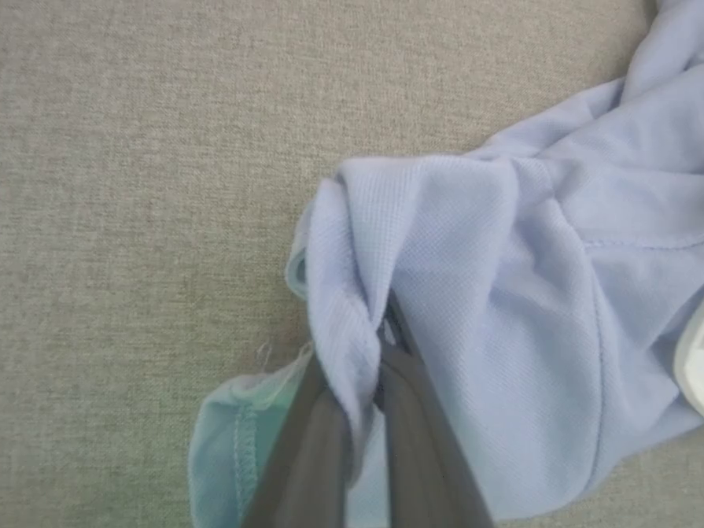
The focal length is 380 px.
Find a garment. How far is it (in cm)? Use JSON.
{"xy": [600, 223], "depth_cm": 12.3}
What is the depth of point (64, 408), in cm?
10.8
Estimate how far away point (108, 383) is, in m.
0.111
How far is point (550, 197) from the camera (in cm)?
12.0
